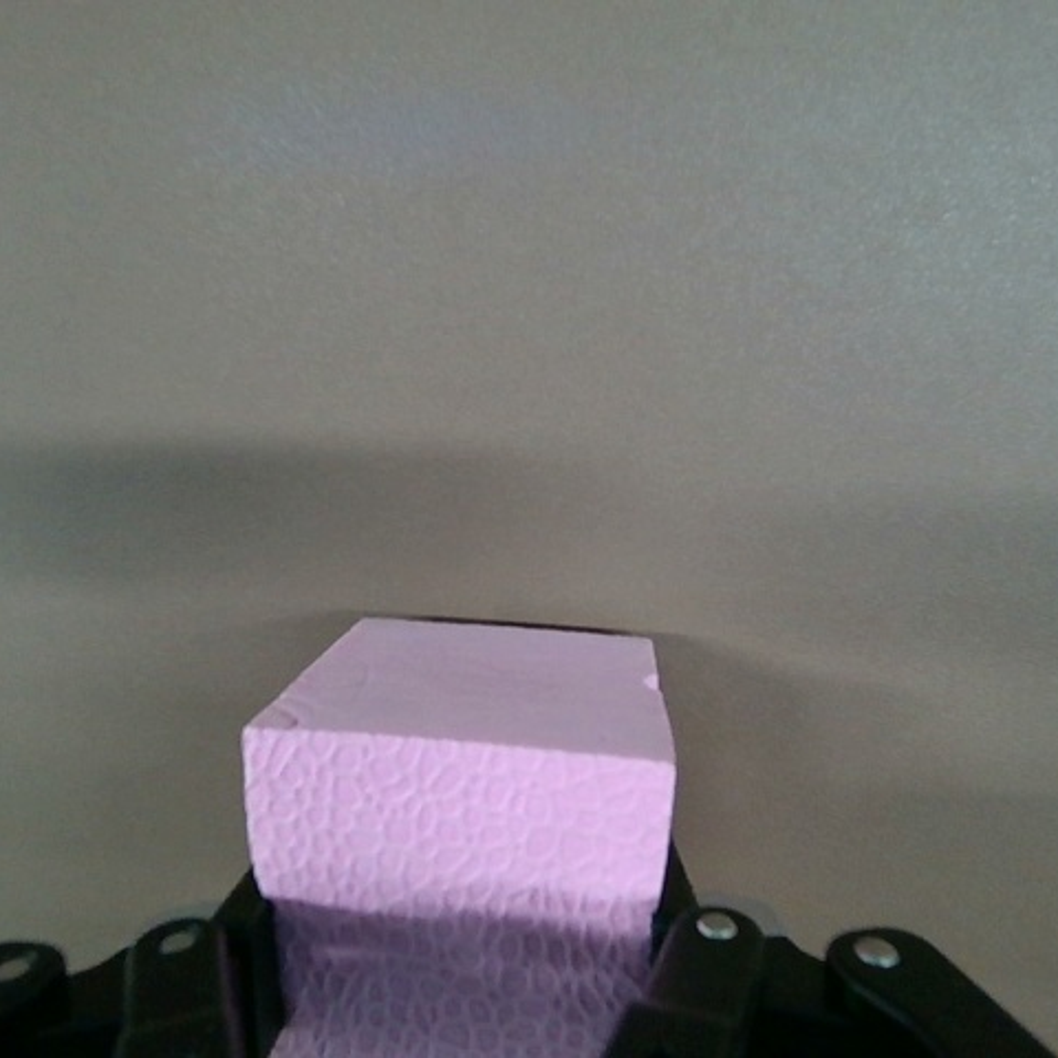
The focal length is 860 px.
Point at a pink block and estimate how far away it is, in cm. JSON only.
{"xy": [461, 783], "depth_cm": 11.7}
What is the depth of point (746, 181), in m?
0.161
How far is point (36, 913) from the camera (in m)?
0.208
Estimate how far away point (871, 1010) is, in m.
0.097
